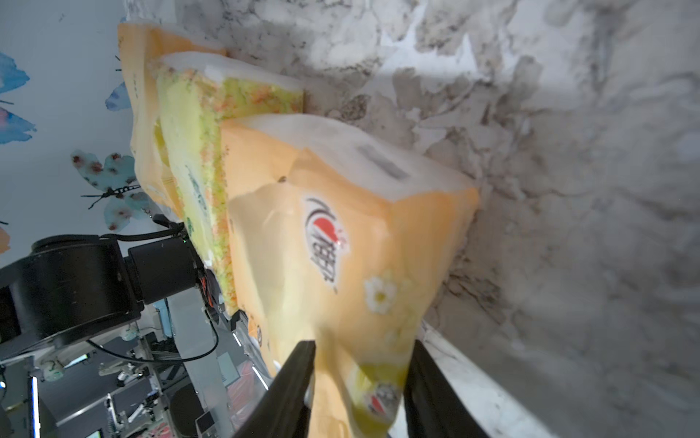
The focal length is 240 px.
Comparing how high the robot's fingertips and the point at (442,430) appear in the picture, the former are higher.
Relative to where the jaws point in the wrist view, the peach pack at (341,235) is 56 mm up.
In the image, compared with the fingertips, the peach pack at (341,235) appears higher.
